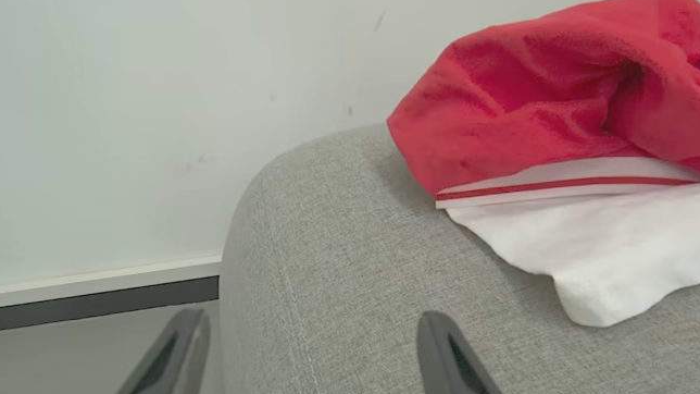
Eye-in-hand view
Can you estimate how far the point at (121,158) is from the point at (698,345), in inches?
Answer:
23.1
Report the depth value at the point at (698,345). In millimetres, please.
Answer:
185
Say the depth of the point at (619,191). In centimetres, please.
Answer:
24.9
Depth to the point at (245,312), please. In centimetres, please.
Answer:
29.2
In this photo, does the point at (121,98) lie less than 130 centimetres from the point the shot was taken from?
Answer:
Yes
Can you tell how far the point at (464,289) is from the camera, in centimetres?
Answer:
22.7
